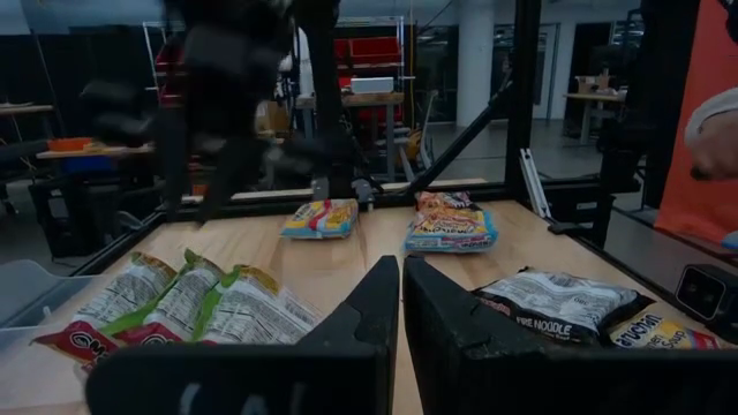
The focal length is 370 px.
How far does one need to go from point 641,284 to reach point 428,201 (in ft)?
1.147

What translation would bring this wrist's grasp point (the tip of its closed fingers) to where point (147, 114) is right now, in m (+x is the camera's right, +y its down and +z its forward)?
(-0.191, -0.097, 0.188)

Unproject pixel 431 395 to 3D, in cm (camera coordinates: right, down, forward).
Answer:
(1.3, 4.0, 8.1)

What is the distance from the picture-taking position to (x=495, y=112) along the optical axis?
764 millimetres

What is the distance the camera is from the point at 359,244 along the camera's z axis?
2.044 feet

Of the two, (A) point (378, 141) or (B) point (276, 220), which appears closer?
(B) point (276, 220)

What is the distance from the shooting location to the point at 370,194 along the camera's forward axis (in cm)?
79.6

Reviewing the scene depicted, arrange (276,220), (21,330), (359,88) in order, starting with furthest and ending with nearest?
(359,88)
(276,220)
(21,330)

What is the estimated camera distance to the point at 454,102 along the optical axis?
4525mm

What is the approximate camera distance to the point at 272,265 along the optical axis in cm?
55.8

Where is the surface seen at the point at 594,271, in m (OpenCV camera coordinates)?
(0.307, 0.082, 0.513)

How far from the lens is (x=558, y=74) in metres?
4.615

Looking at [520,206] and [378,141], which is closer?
[520,206]

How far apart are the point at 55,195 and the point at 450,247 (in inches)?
134.61

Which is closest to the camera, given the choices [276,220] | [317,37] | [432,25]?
[317,37]

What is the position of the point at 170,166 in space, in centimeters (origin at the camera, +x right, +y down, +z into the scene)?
(-15.4, -3.5, 28.3)

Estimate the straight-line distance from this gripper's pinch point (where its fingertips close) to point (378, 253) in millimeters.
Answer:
484

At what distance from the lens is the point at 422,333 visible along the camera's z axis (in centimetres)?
8.5

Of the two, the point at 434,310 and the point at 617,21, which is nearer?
the point at 434,310

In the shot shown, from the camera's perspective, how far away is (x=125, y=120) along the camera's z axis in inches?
11.53

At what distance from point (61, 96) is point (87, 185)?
1.513 m

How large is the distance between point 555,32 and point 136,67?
4709 millimetres

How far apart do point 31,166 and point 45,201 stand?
50.4 centimetres

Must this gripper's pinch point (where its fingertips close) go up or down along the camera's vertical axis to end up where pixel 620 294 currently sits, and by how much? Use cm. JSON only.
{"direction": "down", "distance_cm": 6.3}

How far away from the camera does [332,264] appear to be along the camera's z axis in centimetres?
55.6

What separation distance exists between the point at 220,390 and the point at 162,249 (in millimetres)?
690

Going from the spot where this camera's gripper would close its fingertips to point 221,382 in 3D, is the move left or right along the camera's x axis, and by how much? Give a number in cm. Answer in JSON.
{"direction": "left", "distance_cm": 2.4}
